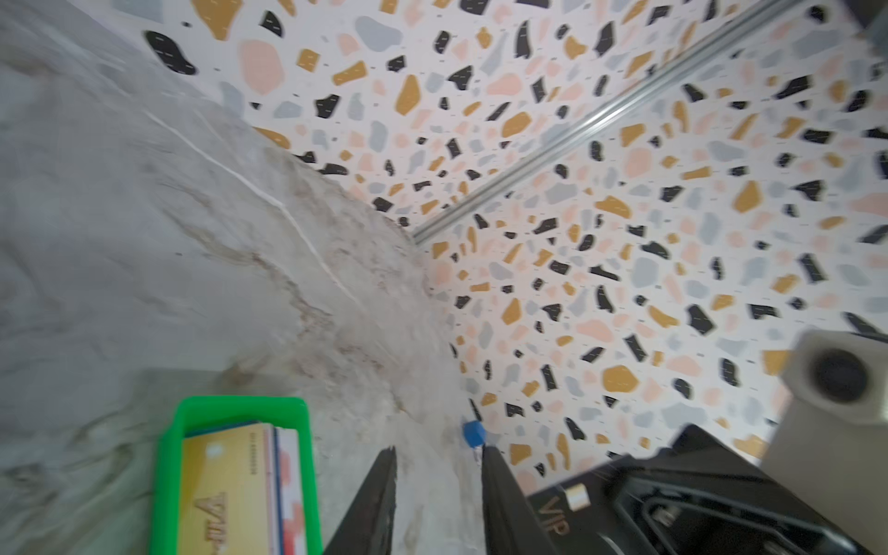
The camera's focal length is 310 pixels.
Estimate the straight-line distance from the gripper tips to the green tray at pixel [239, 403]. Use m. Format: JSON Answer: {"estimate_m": 0.182}
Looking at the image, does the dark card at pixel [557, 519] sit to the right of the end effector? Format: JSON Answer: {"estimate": true}
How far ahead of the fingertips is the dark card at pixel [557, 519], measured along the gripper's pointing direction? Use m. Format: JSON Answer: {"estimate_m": 0.017}
